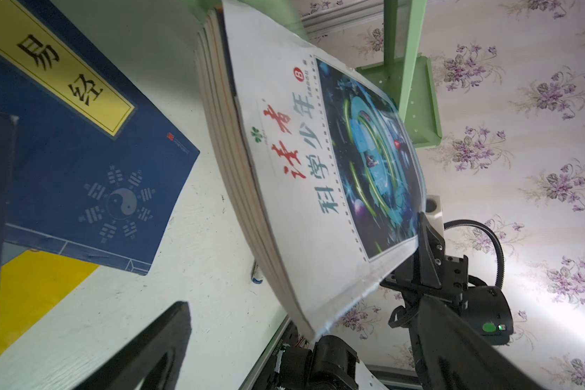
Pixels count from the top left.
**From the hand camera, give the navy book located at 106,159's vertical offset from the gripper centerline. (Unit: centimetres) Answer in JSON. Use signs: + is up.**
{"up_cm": 1.5}

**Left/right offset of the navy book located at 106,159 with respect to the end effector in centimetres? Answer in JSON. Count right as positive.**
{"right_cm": -15.6}

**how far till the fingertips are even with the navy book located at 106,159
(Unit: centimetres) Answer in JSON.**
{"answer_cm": 11.3}

